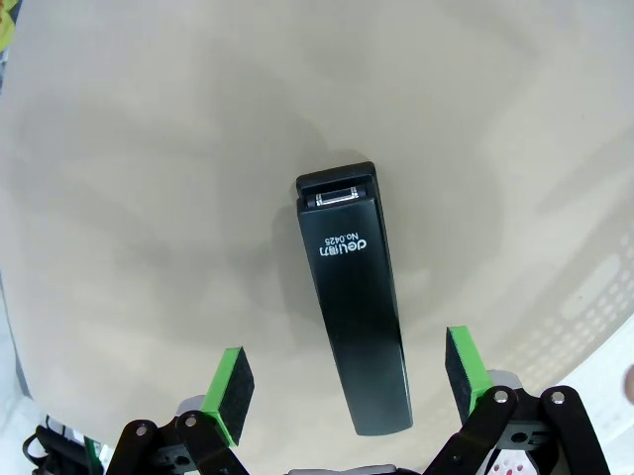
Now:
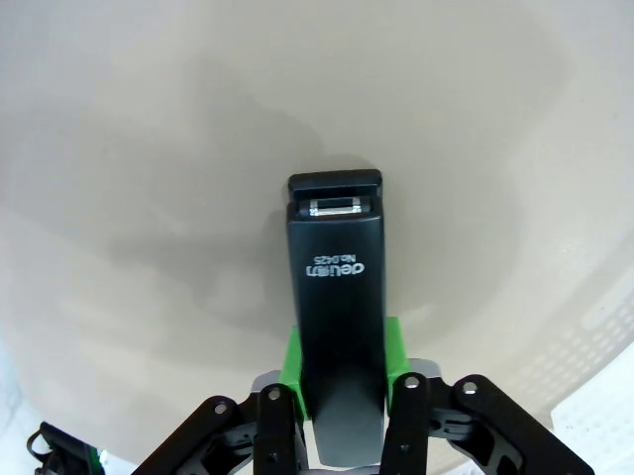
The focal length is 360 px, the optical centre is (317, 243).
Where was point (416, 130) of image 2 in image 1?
[405, 137]
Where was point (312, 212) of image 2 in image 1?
[318, 203]
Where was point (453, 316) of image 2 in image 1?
[440, 302]
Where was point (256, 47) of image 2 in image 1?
[271, 66]
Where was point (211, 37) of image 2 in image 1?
[233, 56]
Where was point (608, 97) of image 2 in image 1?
[576, 105]
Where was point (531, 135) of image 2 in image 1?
[504, 140]
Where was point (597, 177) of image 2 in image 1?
[567, 176]
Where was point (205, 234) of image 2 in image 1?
[222, 226]
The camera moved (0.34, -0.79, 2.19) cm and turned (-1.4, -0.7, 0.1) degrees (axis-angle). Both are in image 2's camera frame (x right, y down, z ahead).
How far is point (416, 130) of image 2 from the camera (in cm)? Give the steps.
Same point in image 1: (405, 137)
Lens distortion: too large to triangulate
Estimated depth ≈ 11.6 cm
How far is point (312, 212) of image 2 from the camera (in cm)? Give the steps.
Same point in image 1: (318, 203)
Lens distortion: small
With the camera's turn undone = (318, 203) rotated by (1.4, 0.7, -0.1) degrees = (322, 194)
Parallax in y = 194 - 212 = -18 px
Pixels from centre = 194 - 243 = -49 px
Depth = (focal length * move down - pixels from centre * move ahead) / parallax = (360 * (-0.79) - (-49) * 2.19) / (-18) = (-284.4 - (-107.31)) / (-18) = -177.09 / (-18) = 9.8 cm
